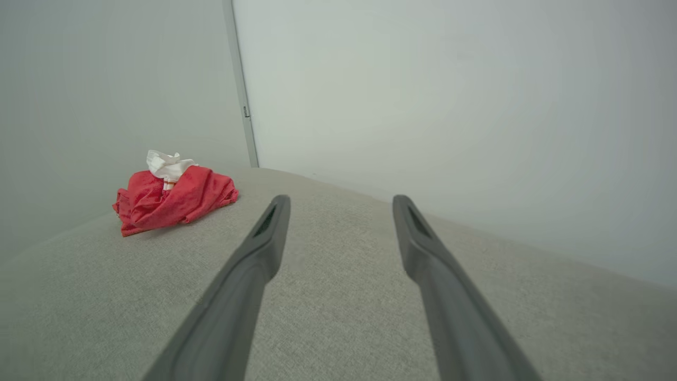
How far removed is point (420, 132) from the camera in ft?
1.83

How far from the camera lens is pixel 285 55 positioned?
0.71m

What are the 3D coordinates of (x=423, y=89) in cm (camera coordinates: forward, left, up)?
(52.7, -17.6, 20.3)

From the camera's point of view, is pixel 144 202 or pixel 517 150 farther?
pixel 517 150

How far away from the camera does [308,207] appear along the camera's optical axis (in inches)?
17.57

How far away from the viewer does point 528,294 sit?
0.27m

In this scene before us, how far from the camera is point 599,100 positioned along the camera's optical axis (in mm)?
375

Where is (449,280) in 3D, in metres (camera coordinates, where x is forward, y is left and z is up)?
(0.069, -0.030, -0.025)

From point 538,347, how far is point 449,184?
379 millimetres

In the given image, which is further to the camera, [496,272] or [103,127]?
[103,127]

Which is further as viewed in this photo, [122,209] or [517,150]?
[517,150]

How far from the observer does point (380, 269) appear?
0.987 ft

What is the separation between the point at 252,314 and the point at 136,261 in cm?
35.1

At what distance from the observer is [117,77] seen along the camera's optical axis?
581mm

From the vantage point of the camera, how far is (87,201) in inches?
23.29

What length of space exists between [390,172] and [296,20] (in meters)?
0.45

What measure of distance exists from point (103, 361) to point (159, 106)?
63.6 centimetres

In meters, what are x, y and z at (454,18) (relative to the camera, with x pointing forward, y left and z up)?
(0.456, -0.210, 0.306)

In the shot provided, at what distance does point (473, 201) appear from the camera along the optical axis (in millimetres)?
537

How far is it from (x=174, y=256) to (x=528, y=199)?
1.931 feet

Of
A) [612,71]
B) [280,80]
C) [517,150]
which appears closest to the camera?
[612,71]

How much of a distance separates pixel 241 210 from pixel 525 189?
1.678 feet

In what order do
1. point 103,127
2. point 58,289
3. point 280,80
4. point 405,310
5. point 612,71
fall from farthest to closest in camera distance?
point 280,80
point 103,127
point 612,71
point 58,289
point 405,310
